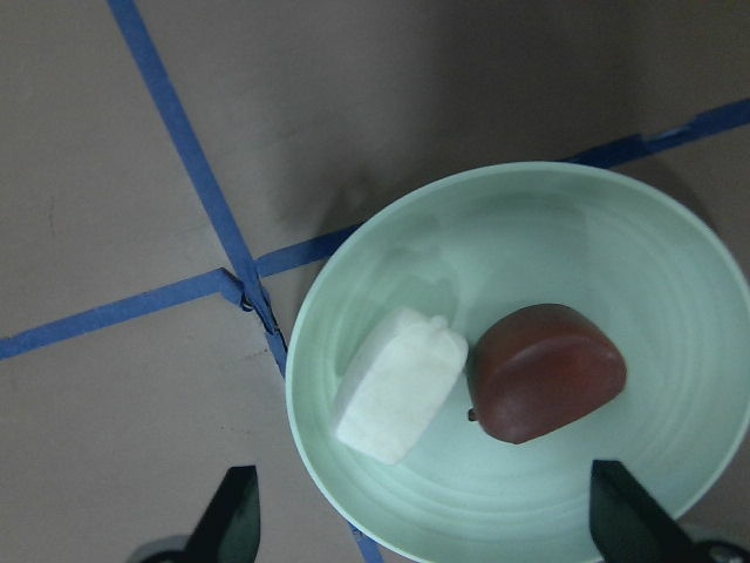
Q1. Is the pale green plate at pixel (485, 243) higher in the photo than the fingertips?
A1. yes

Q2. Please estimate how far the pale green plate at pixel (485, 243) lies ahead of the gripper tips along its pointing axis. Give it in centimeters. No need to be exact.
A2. 8

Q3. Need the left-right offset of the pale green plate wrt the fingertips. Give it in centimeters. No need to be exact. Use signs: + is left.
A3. -3

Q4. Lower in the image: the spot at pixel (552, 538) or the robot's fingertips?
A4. the spot at pixel (552, 538)

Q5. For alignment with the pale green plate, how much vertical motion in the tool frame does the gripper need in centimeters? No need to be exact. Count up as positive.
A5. 7

